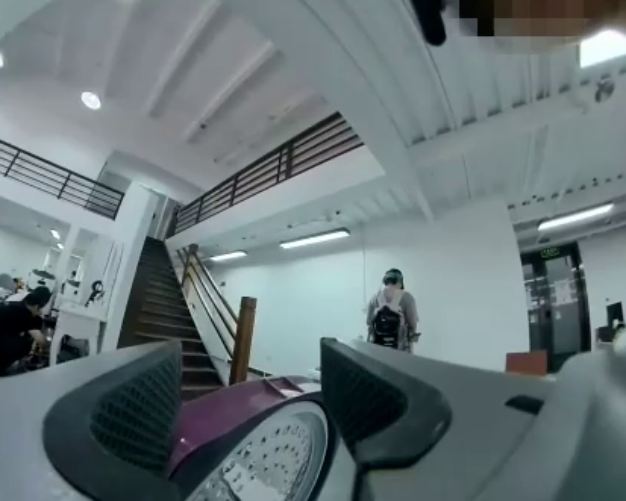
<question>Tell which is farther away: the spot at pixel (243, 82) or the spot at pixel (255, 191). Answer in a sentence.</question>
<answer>I'd go with the spot at pixel (243, 82).</answer>
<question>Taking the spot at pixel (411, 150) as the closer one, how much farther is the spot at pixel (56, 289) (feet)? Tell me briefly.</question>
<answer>About 2.1 feet further away.</answer>
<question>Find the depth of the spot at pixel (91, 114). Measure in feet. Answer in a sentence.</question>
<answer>The spot at pixel (91, 114) sits about 12.0 feet away.</answer>
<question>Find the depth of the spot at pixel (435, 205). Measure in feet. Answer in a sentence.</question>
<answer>I'd estimate 9.9 feet.</answer>
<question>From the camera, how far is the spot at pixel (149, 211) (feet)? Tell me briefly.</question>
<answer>Around 5.8 feet.</answer>
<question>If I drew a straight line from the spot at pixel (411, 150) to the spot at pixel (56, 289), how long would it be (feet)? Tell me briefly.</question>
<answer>approx 19.8 feet</answer>
